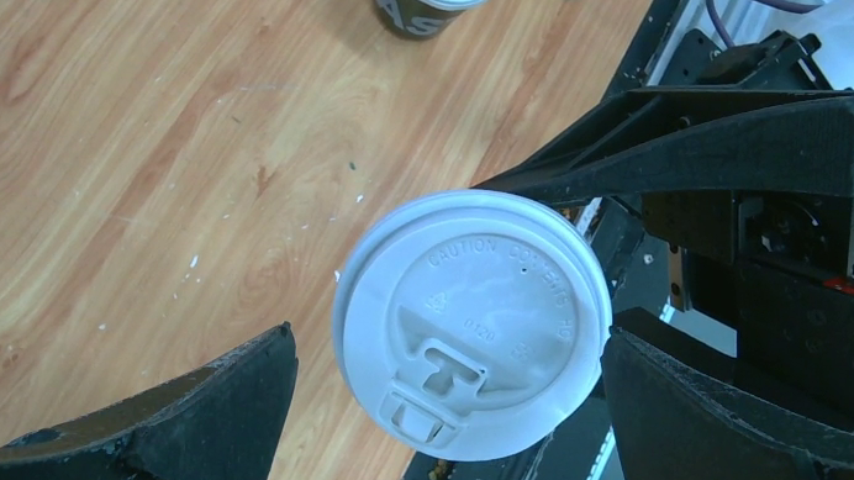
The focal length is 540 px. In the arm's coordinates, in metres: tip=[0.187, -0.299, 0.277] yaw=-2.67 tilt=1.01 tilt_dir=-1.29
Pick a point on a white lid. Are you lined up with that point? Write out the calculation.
White lid: pixel (472, 312)
Spot straight below the gripper: (435, 335)
Gap right in the image ≈ 0.009 m
Gap up in the image ≈ 0.007 m
Image right, in the arm's axes = (cos(yaw), sin(yaw)) = (cos(-2.67), sin(-2.67)) = (-0.891, -0.454)
Image up, in the arm's axes = (-sin(yaw), cos(yaw)) = (0.454, -0.891)
Move = gap right × image right + gap up × image up = 0.009 × (-0.891, -0.454) + 0.007 × (0.454, -0.891) = (-0.005, -0.010) m
Goal = tip + move = (0.187, -0.299) + (-0.005, -0.010) = (0.182, -0.309) m
Distance to move = √((-0.005)² + (-0.010)²) = 0.011 m
Lined up (within 0.02 m)? 0.011 < 0.02, so yes
